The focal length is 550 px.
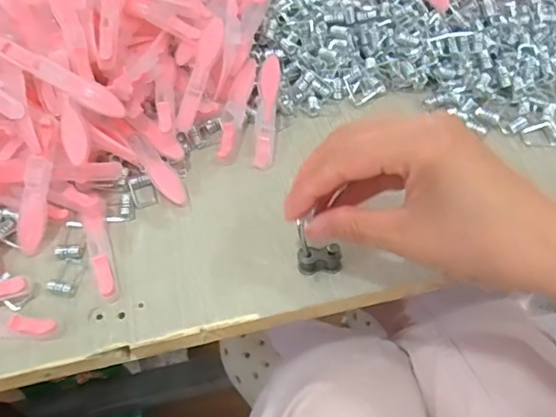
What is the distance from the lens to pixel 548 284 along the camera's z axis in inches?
8.44

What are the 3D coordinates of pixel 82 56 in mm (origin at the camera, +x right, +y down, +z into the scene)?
(-117, -91, 328)

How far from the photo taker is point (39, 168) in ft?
1.02

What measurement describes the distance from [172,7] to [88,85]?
0.274ft

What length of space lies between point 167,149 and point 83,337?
12.0 cm

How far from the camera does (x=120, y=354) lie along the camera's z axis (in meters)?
0.28

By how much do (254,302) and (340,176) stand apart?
0.09 metres

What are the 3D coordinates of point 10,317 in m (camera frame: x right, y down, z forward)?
(-0.138, 0.056, 0.283)

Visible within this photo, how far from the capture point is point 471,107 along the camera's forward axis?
35.4 centimetres

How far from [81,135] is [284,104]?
0.13m

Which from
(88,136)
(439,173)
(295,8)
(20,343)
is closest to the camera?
(439,173)

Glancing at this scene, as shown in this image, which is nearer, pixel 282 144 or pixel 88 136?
pixel 88 136

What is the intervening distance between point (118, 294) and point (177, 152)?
94 mm

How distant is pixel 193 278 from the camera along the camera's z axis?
30.2cm

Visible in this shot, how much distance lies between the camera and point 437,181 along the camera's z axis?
0.713ft

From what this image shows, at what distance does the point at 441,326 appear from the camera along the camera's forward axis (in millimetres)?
341

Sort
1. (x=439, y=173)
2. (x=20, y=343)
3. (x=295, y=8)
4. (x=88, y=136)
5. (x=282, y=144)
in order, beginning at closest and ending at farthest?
(x=439, y=173), (x=20, y=343), (x=88, y=136), (x=282, y=144), (x=295, y=8)

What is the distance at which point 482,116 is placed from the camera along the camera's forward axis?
0.35 m

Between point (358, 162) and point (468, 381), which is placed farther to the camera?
point (468, 381)

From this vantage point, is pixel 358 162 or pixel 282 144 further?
pixel 282 144

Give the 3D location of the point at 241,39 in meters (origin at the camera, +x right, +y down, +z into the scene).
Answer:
(-0.024, -0.112, 0.363)

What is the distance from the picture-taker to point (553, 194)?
324mm

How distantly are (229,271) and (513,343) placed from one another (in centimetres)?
17.4
